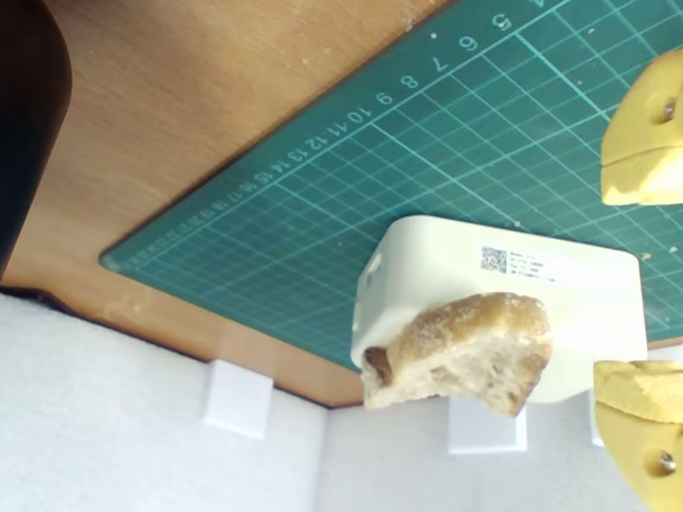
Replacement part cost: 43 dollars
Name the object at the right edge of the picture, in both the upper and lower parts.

Yellow gripper fingers

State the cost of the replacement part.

43 dollars

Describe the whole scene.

A green gridded cutting mat with printed numbers lies on a brown wooden surface, with a white object bearing a printed code and a piece of crusty bread on it. Yellow gripper fingers reach in from the right, and a dark object is partly visible at the upper left. Pale walls with small white blocks or panels appear along the bottom.

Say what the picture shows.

A piece of bread rests against a white box-like object on a green cutting mat, with yellow gripper fingers at the right edge.

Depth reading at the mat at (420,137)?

about 29.5 cm

